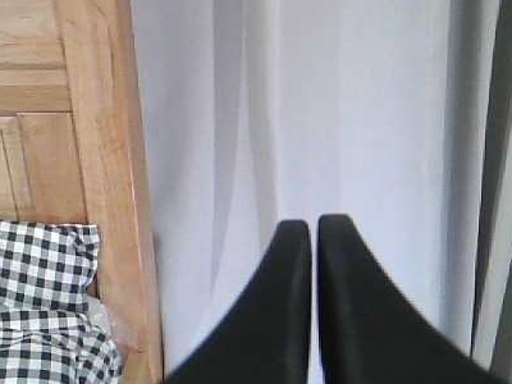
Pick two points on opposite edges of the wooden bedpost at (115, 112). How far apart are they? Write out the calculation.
True span: about 7.2 cm
Endpoints: (75, 118), (140, 110)
Span in the image = sqrt((140 - 75)^2 + (118 - 110)^2) = 65 px
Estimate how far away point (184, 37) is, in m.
0.83
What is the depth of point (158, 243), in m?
0.87
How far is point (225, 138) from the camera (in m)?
0.86
